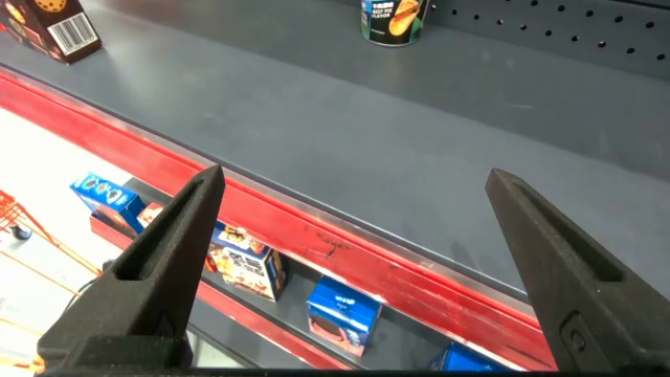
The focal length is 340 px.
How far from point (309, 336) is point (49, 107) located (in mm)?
463

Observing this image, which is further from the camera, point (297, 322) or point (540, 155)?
point (297, 322)

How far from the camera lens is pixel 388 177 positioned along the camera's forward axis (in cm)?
28.4

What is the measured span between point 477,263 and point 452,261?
2.0cm

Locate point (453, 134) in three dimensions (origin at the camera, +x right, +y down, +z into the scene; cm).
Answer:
(11.2, -5.2, 31.5)

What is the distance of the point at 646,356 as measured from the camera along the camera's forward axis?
2.43 inches

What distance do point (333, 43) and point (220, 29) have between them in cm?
14.2

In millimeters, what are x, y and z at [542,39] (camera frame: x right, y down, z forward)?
(241, -173, 386)

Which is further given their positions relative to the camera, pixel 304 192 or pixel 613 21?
pixel 613 21

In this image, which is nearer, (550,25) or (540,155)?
(540,155)

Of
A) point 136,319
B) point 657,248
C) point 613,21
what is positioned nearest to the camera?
point 136,319

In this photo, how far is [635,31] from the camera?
34.4 centimetres

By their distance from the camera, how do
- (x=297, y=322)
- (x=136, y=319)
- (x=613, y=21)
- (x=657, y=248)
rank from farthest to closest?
(x=297, y=322) → (x=613, y=21) → (x=657, y=248) → (x=136, y=319)

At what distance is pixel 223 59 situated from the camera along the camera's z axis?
1.242 feet

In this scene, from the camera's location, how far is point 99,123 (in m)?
0.313

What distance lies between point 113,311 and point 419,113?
1.009 ft

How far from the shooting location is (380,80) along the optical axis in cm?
35.8

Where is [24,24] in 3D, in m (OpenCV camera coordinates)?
(-0.313, -0.169, 0.345)

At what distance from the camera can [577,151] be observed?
0.308 metres

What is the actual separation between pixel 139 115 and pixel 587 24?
468 millimetres

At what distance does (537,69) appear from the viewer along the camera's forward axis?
37.8 cm

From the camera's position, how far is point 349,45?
397 mm

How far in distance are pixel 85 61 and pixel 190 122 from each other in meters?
0.170
